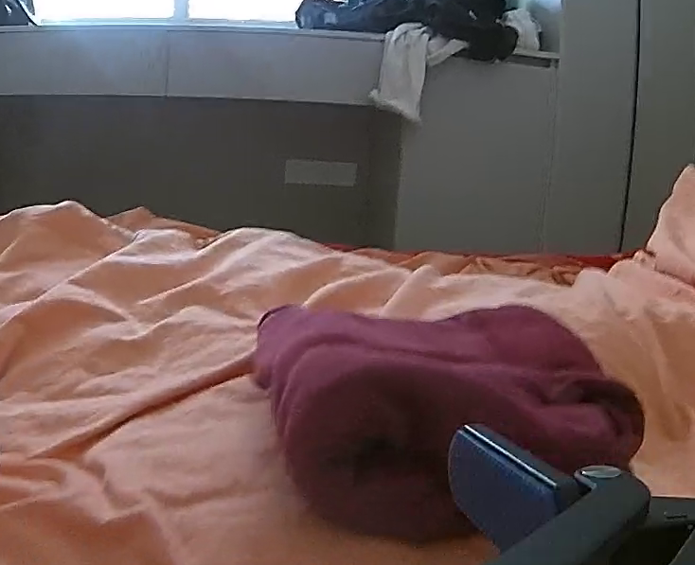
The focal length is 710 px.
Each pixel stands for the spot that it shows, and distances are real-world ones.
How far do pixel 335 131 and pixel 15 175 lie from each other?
1.16 m

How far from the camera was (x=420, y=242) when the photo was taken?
208.5 cm

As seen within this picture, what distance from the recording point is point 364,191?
8.326ft

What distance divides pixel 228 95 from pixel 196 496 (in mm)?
1706

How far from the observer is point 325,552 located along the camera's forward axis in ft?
1.05

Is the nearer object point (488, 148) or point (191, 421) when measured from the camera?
point (191, 421)

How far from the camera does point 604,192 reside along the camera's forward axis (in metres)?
2.12

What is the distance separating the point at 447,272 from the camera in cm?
141.1

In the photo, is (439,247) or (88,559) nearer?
(88,559)

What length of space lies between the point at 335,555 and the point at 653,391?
0.37 meters

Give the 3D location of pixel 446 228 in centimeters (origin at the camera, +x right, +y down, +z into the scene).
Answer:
(29.3, -15.6, 208.6)

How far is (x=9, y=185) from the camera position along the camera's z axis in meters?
2.35

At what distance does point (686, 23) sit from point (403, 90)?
1019 millimetres

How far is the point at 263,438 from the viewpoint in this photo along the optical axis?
1.402 ft

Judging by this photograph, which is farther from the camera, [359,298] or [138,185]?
[138,185]

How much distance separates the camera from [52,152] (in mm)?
2330

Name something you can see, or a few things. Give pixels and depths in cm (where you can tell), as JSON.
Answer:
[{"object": "grey window bench", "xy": [212, 61]}, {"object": "folded dark red garment", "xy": [430, 413], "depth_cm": 32.7}]

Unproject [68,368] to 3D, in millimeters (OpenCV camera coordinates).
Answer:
(-229, 73, 557)
